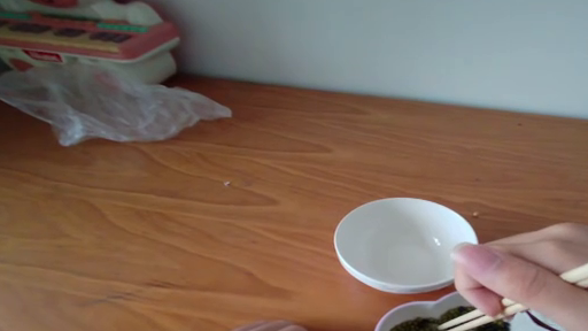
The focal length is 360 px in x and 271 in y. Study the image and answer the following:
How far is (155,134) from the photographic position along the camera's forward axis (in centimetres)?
53.2

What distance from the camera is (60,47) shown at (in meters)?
0.59

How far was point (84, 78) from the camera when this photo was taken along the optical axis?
59.2 centimetres

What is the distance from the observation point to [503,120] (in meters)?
0.50

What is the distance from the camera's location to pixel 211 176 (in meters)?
0.46

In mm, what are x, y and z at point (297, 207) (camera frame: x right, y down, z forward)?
(5, 60, 395)

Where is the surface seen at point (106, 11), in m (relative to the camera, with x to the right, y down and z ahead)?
(-0.234, -0.257, 0.620)

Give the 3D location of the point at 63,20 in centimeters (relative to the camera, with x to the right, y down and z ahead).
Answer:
(-29.1, -24.0, 62.9)

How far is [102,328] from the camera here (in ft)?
0.97

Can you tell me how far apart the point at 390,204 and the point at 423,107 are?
0.33 meters

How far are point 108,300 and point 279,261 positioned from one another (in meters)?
0.15

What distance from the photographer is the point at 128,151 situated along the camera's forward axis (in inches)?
20.75

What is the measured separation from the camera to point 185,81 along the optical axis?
71.3 cm

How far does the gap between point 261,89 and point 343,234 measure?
442mm

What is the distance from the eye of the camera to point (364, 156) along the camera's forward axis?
461 mm

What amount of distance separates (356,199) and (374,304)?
162mm
